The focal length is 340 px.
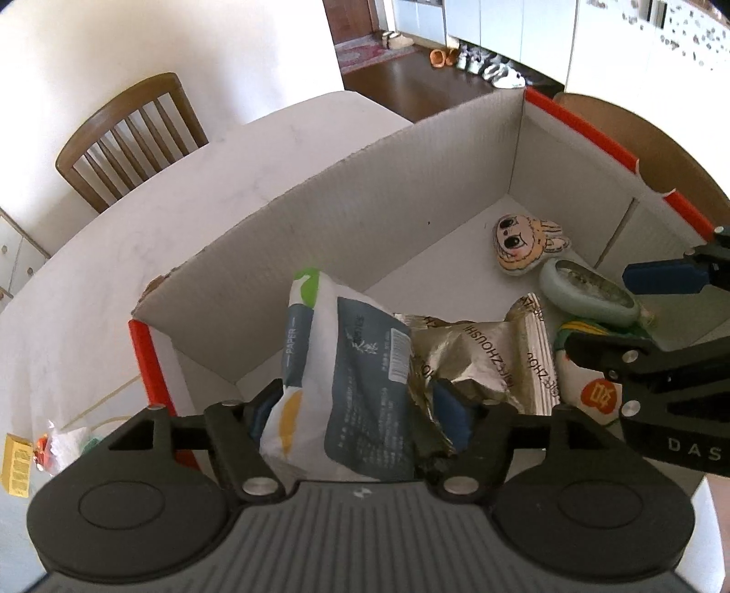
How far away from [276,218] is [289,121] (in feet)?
0.978

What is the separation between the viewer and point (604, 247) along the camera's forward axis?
0.644 ft

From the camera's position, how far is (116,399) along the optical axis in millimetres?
242

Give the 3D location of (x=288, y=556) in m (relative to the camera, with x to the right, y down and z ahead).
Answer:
(-0.011, 0.039, 0.042)

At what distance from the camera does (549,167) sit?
20.3 cm

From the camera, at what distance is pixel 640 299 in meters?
0.183

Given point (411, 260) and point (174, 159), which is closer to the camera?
point (411, 260)

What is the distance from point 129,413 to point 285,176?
10.71 inches

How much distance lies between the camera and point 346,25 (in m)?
2.058

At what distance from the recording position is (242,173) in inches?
13.63

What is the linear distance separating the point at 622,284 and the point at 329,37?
1.153 m

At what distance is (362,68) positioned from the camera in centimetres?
197.2

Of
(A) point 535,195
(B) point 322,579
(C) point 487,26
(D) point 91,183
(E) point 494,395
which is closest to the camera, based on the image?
(B) point 322,579

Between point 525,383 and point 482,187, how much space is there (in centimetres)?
14.8

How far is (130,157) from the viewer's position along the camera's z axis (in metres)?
0.800

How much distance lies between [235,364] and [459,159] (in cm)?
19.5

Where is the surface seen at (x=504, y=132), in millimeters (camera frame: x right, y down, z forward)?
(100, -121, 202)

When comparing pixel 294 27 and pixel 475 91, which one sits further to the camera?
pixel 475 91

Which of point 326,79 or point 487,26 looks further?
point 487,26

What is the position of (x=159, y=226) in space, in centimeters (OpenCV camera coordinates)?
(-22.9, -9.2, 33.5)

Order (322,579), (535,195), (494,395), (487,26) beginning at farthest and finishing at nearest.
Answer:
1. (487,26)
2. (535,195)
3. (494,395)
4. (322,579)

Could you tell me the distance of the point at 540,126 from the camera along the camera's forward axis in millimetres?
187

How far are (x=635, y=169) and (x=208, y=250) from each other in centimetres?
23.8
